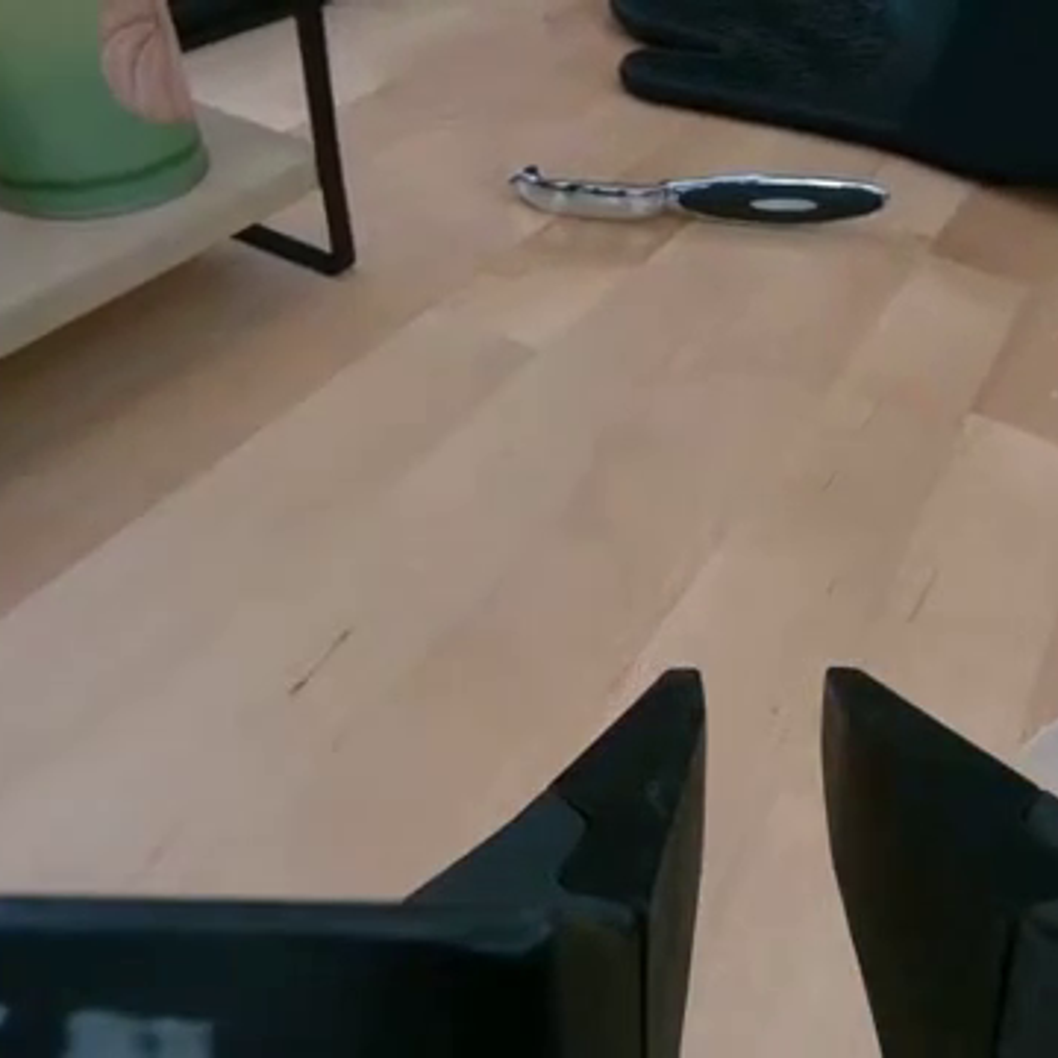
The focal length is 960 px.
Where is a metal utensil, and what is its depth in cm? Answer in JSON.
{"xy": [742, 195], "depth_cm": 40.2}
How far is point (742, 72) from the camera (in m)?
0.502
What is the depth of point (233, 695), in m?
0.224
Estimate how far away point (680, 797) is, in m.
0.075
